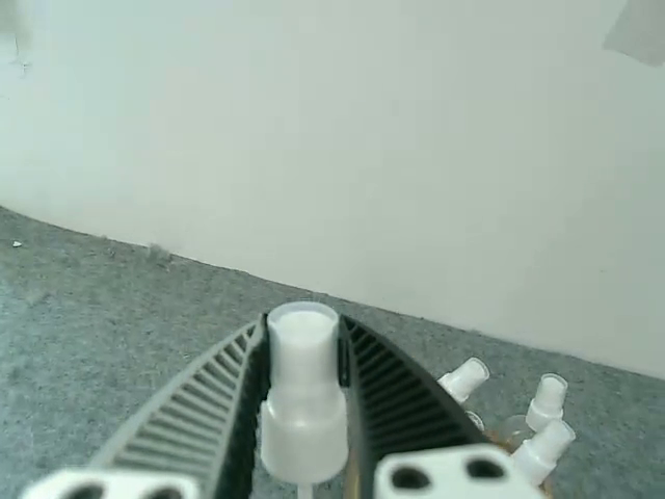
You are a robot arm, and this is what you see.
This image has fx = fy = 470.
If I'm looking through this camera, how far away is the plain white wall seen at x=364, y=155? (in inches)
Answer: 19.1 inches
I need to know which is nearer the camera, point x=225, y=422 or point x=111, y=260.
Answer: Point x=225, y=422
Could you check which is nearer to the camera, point x=406, y=301 or point x=248, y=19?
Answer: Point x=248, y=19
Which sits in front relative to the camera, point x=196, y=187 or point x=474, y=476?
Answer: Point x=474, y=476
Where along the depth axis is point x=60, y=182, counting from the camera? (in inches)
Answer: 22.0 inches
